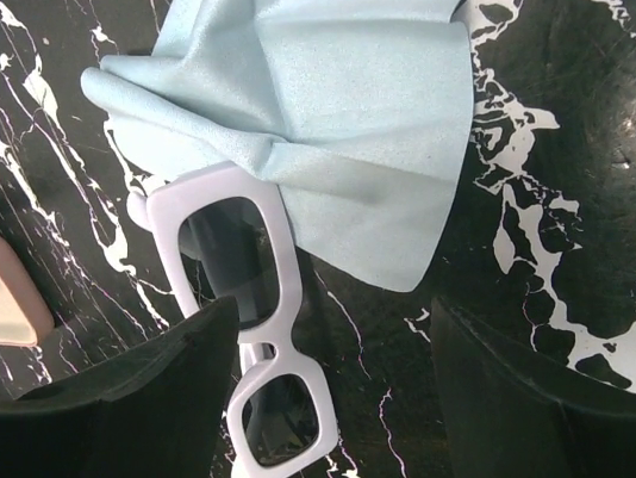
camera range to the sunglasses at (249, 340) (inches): 7.0
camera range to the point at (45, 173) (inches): 8.6
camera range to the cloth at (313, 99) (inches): 5.8
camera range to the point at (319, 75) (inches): 5.6
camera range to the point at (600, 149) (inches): 4.9
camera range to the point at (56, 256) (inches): 9.7
